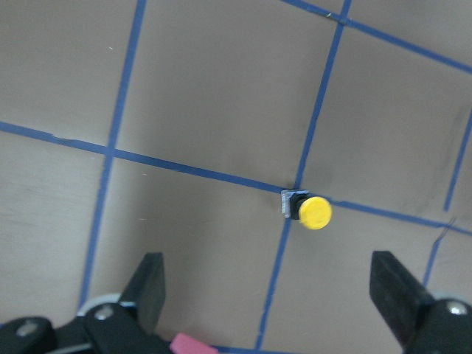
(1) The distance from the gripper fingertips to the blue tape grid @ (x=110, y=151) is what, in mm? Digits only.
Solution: 307
